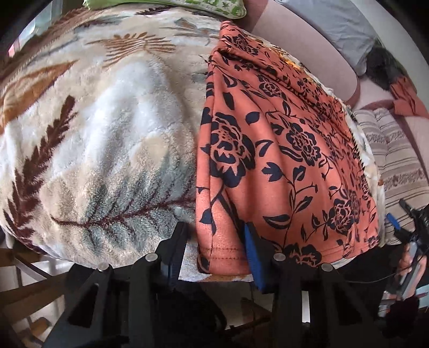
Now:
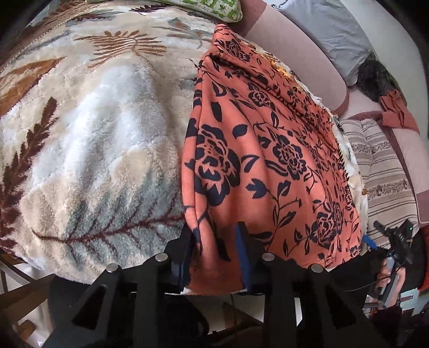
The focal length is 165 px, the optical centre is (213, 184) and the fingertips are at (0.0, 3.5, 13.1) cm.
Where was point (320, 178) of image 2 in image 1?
[335, 165]
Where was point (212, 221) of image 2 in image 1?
[229, 203]
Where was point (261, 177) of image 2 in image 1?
[276, 161]
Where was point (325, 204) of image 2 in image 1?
[342, 190]
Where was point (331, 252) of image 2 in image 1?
[349, 241]
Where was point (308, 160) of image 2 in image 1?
[322, 147]
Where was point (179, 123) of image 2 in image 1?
[194, 113]
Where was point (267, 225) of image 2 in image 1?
[284, 208]
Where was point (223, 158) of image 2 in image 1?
[238, 142]
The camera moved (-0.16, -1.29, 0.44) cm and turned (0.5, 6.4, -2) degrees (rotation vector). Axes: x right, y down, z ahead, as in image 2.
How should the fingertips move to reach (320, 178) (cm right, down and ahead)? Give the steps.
Match in image 1: (335, 165)
Lens distortion: too large to triangulate
Depth by eye ≈ 22.5 cm
Right of the camera ≈ 17.1 cm
Down from the camera ≈ -0.9 cm
From the fingertips = (right, down, depth) − fingertips = (17.1, -0.9, 22.5) − (0.0, 3.5, 13.1) = (17.1, -4.4, 9.4) cm
Would closing now pinch that exact spot? no
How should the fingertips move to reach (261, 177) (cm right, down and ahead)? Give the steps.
Match in image 1: (276, 161)
Lens distortion: too large to triangulate
Depth by eye ≈ 15.5 cm
Right of the camera = (x − centre x) × depth / focal length = (261 − 213) × 15.5 / 165 = 4.5 cm
Down from the camera = (y − centre y) × depth / focal length = (177 − 184) × 15.5 / 165 = -0.7 cm
From the fingertips = (right, down, depth) − fingertips = (4.5, -0.7, 15.5) − (0.0, 3.5, 13.1) = (4.5, -4.2, 2.4) cm
Would closing now pinch that exact spot? no
